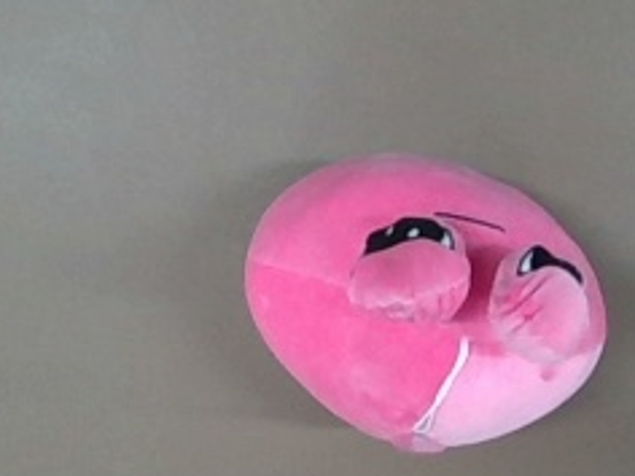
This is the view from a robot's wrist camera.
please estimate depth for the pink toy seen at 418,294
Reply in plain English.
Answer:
In camera coordinates, the pink toy seen at 418,294 has a depth of 431 mm.
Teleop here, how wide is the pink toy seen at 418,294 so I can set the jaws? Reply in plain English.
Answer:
The pink toy seen at 418,294 is roughly 173 mm across.
